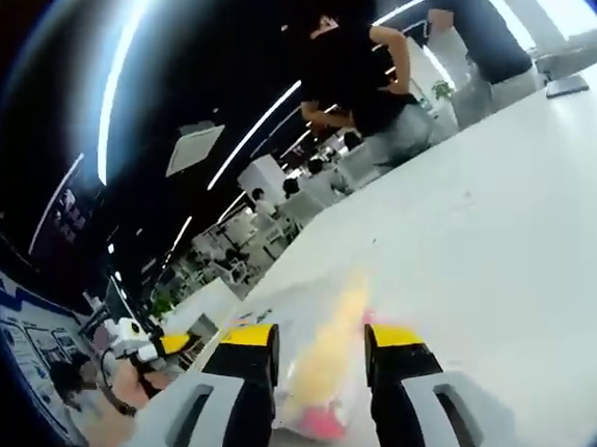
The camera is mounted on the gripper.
**What's the camera's distance to the spot at pixel (412, 285)? No need to be exact.**
Approximately 25 cm.

**Guess how far the spot at pixel (378, 150) is from the lens. No need to be exact.**
It's about 99 cm away.

**what is the distance from camera to the spot at pixel (416, 164) minus the distance to the spot at pixel (317, 376)
No need to be exact.**
Depth difference is 47 cm.

